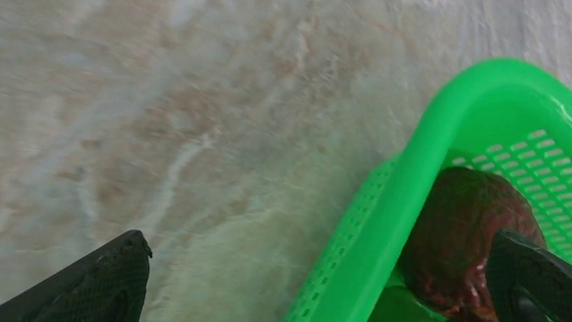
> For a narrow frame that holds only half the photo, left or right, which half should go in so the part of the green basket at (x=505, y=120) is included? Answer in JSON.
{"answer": "right"}
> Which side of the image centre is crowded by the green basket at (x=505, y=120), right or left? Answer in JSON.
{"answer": "right"}
